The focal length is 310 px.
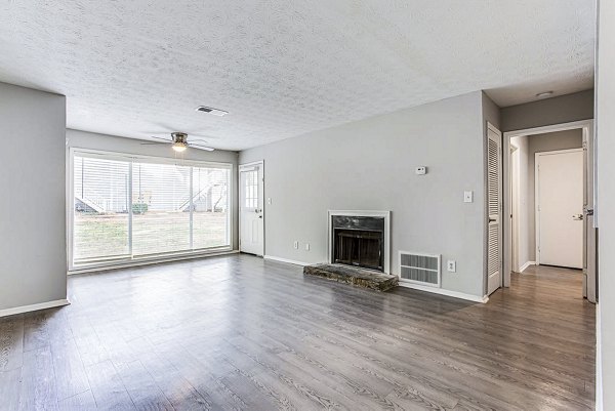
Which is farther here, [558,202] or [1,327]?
[558,202]

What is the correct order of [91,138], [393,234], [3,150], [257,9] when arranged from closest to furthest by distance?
[257,9], [3,150], [393,234], [91,138]

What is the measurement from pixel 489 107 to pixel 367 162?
1.73m

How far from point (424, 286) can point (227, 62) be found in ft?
11.7

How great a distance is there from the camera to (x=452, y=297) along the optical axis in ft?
12.4

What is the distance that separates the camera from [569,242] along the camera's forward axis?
17.7 ft

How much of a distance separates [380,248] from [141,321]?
3.18 meters

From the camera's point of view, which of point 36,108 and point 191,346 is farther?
point 36,108

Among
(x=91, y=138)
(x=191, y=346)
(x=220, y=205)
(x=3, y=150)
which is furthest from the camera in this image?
(x=220, y=205)

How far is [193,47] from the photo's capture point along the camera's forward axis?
2570 millimetres

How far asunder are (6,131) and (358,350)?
417 centimetres

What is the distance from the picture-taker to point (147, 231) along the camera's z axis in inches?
243

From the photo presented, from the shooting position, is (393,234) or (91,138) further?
(91,138)

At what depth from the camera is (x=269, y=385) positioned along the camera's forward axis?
76.8 inches

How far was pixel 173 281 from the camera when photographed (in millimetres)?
4629

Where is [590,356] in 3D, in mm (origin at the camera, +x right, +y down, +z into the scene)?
(2111, 1122, 2285)

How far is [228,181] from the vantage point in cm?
737

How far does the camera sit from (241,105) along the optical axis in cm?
404

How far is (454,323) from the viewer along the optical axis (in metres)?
2.96

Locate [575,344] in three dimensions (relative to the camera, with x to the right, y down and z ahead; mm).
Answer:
(2162, 1124, 2475)

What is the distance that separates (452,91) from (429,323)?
2.63 meters

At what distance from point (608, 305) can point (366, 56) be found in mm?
2554

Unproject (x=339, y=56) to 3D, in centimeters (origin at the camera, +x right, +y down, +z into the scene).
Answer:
(29, -133, 275)
